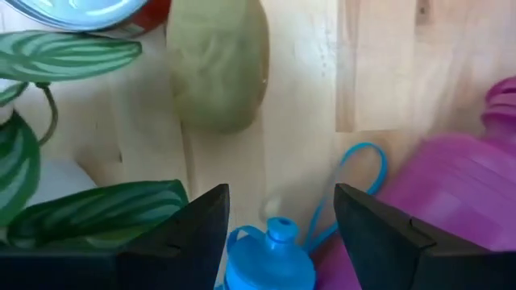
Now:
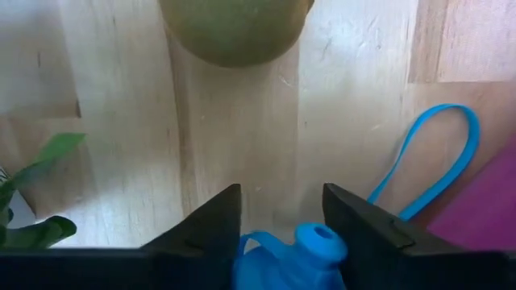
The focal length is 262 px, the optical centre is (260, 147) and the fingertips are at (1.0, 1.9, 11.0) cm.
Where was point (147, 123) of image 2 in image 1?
[165, 165]
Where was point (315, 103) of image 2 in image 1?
[276, 149]
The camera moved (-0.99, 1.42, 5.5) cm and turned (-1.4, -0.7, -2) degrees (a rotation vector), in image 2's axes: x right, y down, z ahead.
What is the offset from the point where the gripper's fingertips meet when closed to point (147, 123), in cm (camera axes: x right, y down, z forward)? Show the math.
In image 1: (165, 165)
Lens distortion: small
With the camera's turn undone = (165, 165) rotated by (1.4, 0.7, 2) degrees = (168, 155)
Parallax in y = 155 - 123 = 32 px
Pixels from centre = 155 - 147 = 8 px
Depth = (focal length * move down - pixels from centre * move ahead) / parallax = (262 * 1.42 - 8 * 5.5) / 32 = (372.04 - 44) / 32 = 328.04 / 32 = 10.3 cm
Right of the camera = (x - centre x) * depth / focal length = (147 - 260) * 10.3 / 262 = -4.4 cm
Down from the camera = (y - centre y) * depth / focal length = (123 - 147) * 10.3 / 262 = -0.9 cm
From the fingertips = (right, down, depth) - fingertips = (-4.4, -0.9, 10.3) - (1.0, 1.9, 11.0) = (-5.4, -2.8, -0.7) cm
Between the fingers? no
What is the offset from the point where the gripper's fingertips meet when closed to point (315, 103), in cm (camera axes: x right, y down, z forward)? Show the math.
In image 1: (276, 149)
Lens distortion: small
With the camera's turn undone = (276, 149) rotated by (1.4, 0.7, 2) degrees = (279, 143)
Parallax in y = 143 - 103 = 40 px
Pixels from centre = 143 - 147 = -4 px
Depth = (focal length * move down - pixels from centre * move ahead) / parallax = (262 * 1.42 - (-4) * 5.5) / 40 = (372.04 - (-22)) / 40 = 394.04 / 40 = 9.9 cm
Right of the camera = (x - centre x) * depth / focal length = (315 - 260) * 9.9 / 262 = 2.1 cm
Down from the camera = (y - centre y) * depth / focal length = (103 - 147) * 9.9 / 262 = -1.7 cm
From the fingertips = (right, down, depth) - fingertips = (2.1, -1.7, 9.9) - (1.0, 1.9, 11.0) = (1.1, -3.6, -1.1) cm
Between the fingers? no
